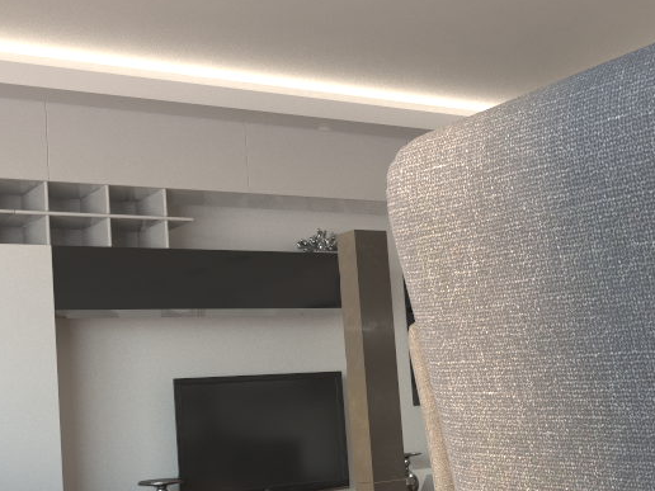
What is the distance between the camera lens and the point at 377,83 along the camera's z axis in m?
6.34

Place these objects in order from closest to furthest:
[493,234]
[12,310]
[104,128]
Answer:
[493,234]
[12,310]
[104,128]

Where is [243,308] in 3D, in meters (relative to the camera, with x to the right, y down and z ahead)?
(-0.46, 0.35, 6.03)

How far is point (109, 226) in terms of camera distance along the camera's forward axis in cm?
568

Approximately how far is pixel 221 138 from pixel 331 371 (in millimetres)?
1590

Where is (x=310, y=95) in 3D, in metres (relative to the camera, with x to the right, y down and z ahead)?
(-0.10, -0.85, 6.39)

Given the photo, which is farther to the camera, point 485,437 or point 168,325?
point 168,325

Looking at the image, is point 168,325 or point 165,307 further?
point 168,325

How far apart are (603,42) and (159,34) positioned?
7.60 feet

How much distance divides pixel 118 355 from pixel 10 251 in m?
0.93

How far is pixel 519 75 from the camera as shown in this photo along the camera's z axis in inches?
252

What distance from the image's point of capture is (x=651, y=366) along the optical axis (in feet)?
1.27

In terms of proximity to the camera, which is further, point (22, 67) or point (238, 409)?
point (238, 409)

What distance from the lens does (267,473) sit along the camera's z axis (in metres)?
6.21

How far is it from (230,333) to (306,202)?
88cm

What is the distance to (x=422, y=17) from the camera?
534 cm

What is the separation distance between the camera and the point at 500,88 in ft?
21.7

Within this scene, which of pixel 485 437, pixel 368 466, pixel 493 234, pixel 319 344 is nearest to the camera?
pixel 493 234

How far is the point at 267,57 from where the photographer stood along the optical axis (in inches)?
227

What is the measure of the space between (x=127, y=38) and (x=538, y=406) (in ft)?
16.8

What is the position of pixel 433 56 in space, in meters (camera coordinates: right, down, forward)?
(0.56, -0.99, 5.94)

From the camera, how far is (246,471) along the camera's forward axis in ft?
20.2

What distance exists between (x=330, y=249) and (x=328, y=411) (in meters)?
0.95
